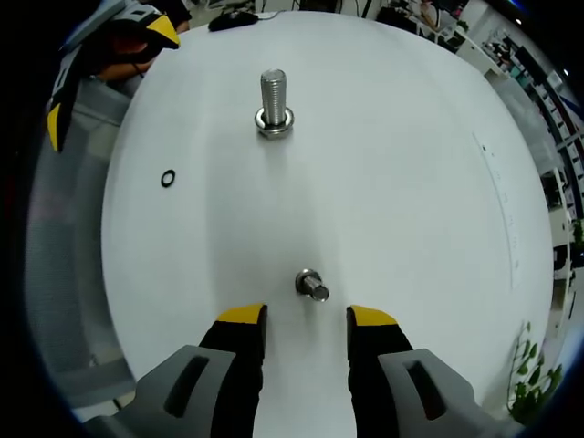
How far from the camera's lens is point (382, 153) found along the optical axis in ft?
0.570

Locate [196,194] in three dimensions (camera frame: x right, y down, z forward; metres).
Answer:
(-0.090, -0.025, 0.153)

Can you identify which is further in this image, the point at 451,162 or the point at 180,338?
the point at 451,162

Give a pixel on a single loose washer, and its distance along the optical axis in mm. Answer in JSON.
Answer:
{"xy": [168, 179], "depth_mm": 154}

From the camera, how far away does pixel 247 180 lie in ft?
0.519

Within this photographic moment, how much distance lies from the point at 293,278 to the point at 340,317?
1.97 inches

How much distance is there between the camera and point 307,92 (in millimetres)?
185

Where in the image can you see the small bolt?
(313,285)

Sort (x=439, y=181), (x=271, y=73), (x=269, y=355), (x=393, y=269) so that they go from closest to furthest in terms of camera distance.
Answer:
(x=271, y=73) → (x=269, y=355) → (x=393, y=269) → (x=439, y=181)

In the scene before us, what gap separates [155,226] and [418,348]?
0.915 ft

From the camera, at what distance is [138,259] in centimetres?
13.7

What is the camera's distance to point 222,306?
0.446ft

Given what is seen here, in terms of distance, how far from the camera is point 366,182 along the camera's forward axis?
16.5 cm

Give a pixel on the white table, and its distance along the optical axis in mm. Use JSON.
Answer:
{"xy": [411, 137], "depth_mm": 183}

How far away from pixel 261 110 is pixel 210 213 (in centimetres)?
10.3

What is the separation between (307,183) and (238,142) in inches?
3.04

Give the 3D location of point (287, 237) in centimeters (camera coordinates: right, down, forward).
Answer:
(-0.9, 1.1, 15.1)

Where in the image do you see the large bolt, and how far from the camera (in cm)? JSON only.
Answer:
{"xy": [274, 101], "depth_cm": 12.8}

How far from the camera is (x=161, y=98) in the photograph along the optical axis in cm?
17.7

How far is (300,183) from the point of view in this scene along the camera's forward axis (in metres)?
0.161

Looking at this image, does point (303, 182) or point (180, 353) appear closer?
point (180, 353)
